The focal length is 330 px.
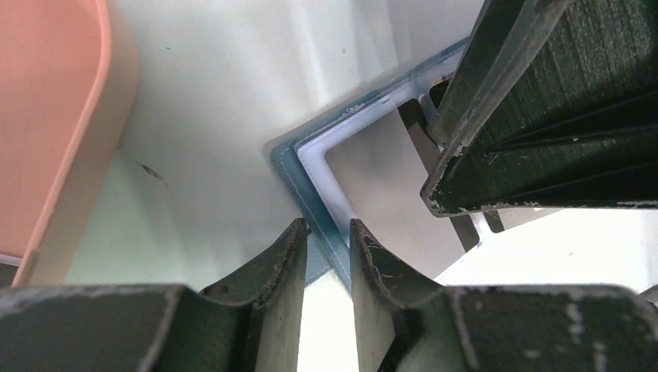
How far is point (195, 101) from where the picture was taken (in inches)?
5.22

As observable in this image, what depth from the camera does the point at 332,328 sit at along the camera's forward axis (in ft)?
0.542

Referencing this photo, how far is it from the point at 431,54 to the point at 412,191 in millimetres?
69

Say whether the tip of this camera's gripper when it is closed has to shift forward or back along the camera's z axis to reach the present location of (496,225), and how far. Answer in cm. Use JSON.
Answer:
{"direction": "forward", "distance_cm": 2.4}

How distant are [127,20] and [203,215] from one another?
0.079 meters

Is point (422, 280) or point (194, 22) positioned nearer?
point (422, 280)

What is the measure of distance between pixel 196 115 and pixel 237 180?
31mm

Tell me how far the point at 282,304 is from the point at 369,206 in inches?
3.40

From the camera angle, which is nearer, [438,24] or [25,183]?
[25,183]

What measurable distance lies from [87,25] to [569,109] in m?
0.154

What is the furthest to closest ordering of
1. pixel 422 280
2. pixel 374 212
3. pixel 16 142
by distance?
pixel 374 212
pixel 16 142
pixel 422 280

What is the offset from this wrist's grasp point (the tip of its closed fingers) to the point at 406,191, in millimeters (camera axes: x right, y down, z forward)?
(38, -16, 10)

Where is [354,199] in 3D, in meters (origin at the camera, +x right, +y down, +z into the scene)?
(0.011, 0.006, 0.152)

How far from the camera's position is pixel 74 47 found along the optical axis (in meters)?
0.115

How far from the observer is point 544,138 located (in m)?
0.092

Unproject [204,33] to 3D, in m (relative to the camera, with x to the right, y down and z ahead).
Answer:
(-0.050, -0.061, 0.131)

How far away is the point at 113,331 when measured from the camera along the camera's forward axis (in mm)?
32

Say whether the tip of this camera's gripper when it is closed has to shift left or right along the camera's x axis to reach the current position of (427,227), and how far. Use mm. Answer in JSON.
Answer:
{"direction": "right", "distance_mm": 49}

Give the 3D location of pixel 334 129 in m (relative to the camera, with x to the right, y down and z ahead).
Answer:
(0.001, -0.025, 0.146)

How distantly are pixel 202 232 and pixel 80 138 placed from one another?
0.064 m

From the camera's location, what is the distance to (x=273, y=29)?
0.139m

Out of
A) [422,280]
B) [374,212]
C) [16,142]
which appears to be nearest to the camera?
[422,280]

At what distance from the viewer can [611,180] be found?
0.091m

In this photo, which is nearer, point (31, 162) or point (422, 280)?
point (422, 280)

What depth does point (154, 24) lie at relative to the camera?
125mm

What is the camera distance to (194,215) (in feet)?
0.452

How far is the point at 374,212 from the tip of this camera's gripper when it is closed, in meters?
0.024
